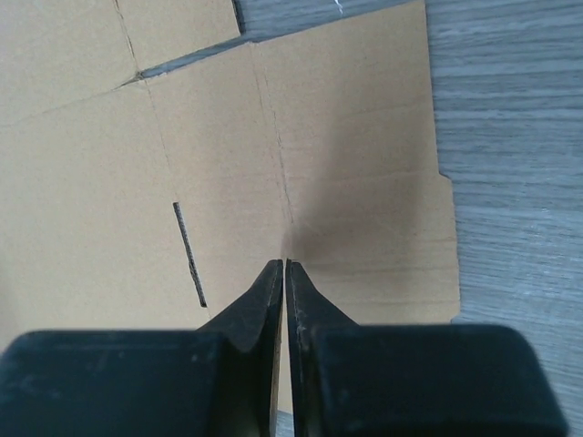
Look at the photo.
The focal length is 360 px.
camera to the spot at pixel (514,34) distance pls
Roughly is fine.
Roughly 11cm

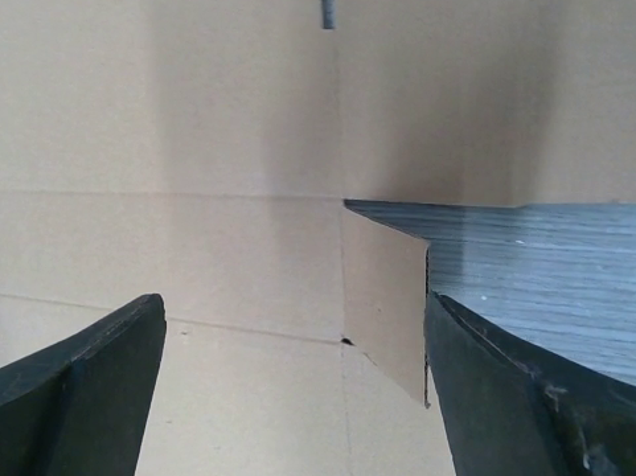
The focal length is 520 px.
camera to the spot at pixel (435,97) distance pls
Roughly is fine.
Roughly 18cm

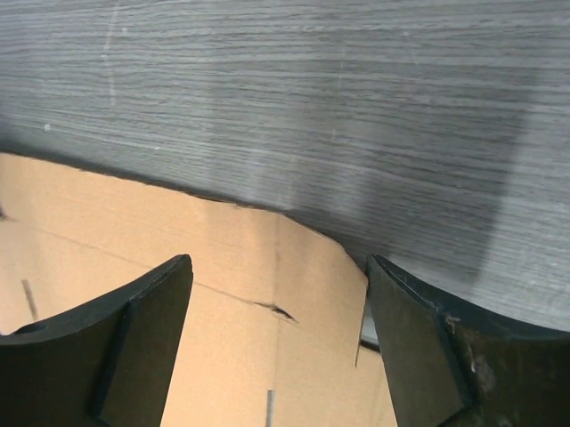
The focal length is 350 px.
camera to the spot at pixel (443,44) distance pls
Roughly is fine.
Roughly 12cm

